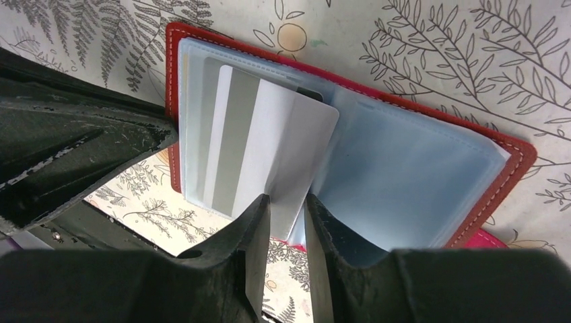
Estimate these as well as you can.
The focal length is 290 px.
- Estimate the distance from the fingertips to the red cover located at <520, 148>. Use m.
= 0.099
